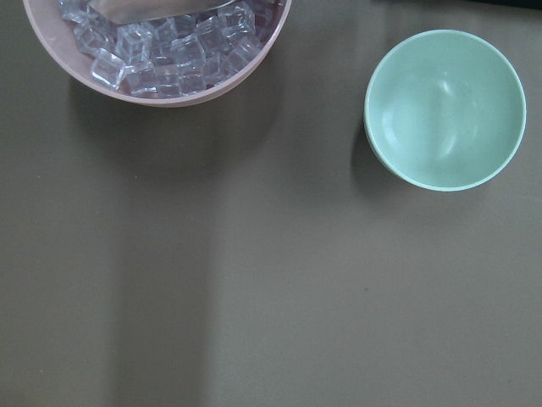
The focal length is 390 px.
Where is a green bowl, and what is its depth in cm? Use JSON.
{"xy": [446, 108], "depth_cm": 37.2}
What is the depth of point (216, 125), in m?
0.375
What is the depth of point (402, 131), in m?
0.373
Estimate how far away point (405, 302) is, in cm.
37.5
